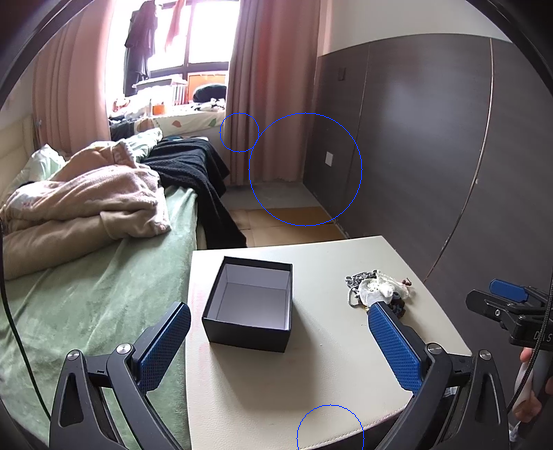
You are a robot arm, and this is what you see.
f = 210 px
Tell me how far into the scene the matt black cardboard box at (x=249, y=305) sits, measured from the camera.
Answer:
~30.8 cm
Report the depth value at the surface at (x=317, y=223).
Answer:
~135.8 cm
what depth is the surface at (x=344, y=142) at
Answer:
~115.8 cm
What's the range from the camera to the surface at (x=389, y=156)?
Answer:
~82.0 cm
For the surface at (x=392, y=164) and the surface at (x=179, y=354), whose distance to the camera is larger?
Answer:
the surface at (x=392, y=164)
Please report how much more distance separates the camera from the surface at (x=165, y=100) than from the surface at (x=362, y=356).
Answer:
~142.5 cm
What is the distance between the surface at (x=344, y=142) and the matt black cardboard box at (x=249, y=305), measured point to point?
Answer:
~118.5 cm
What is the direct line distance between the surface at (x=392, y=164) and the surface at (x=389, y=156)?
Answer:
~4.1 cm
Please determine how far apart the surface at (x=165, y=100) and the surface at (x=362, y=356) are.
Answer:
~254.6 cm
